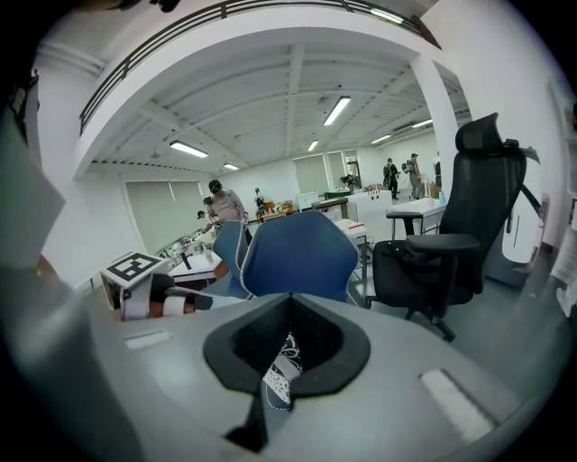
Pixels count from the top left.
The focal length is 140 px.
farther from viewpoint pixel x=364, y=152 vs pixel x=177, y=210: pixel x=364, y=152
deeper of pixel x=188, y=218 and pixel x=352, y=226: pixel x=188, y=218
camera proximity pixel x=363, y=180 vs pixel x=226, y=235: pixel x=226, y=235
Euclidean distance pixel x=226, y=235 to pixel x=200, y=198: 18 ft
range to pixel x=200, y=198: 16 ft
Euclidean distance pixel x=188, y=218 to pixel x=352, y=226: 17 ft
